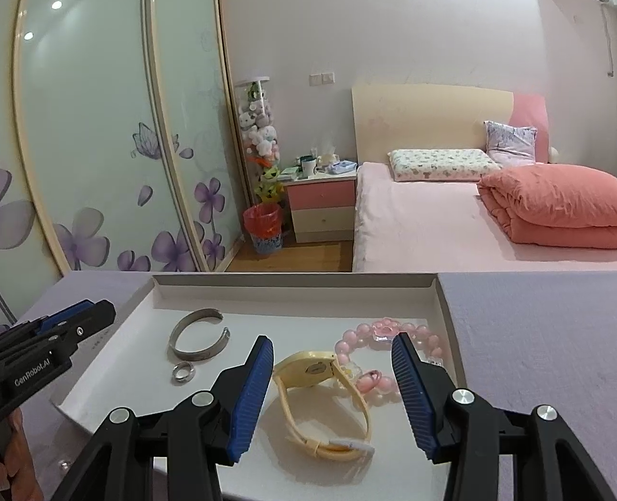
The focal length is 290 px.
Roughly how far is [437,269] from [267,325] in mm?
717

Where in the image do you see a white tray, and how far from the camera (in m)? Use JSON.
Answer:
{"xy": [257, 282], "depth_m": 0.305}

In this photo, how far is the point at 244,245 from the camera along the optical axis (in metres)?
2.200

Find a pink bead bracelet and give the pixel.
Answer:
(382,334)

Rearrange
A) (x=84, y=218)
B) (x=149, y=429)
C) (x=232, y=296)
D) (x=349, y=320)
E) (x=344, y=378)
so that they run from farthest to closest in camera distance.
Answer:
(x=84, y=218)
(x=232, y=296)
(x=349, y=320)
(x=344, y=378)
(x=149, y=429)

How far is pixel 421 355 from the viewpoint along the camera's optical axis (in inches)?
8.24

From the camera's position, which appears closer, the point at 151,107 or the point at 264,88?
the point at 151,107

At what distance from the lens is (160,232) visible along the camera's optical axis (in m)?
1.354

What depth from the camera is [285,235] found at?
7.166ft

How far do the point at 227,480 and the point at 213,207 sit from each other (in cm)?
183.2

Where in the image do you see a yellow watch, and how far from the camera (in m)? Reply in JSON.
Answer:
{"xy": [319, 387], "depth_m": 0.205}

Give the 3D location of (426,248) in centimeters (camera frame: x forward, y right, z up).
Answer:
(96.3, 40.4, 1.1)

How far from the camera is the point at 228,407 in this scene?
0.073 metres

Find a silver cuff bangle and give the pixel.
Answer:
(190, 334)

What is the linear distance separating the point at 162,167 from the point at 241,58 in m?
1.151

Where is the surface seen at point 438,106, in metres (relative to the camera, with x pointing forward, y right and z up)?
(1.714, 0.870, 1.009)

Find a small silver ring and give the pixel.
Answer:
(184, 372)

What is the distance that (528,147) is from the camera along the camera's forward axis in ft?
5.062

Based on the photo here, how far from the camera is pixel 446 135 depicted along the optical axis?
70.15 inches

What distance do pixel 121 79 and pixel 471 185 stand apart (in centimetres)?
186.9

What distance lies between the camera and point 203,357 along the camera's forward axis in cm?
24.5

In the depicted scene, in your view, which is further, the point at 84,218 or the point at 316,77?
the point at 316,77
